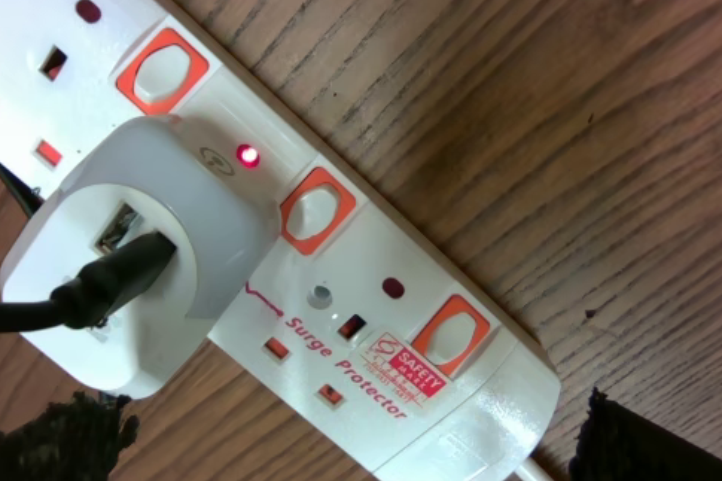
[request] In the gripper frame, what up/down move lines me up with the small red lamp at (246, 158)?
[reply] 39mm up.
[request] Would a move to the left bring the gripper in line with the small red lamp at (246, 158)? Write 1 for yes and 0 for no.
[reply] 1
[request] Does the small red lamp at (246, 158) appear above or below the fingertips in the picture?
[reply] Above.
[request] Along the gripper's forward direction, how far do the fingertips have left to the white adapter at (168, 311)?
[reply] About 19mm.
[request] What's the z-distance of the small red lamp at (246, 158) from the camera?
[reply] About 129mm.
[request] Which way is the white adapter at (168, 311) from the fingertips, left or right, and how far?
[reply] 40mm to the left.
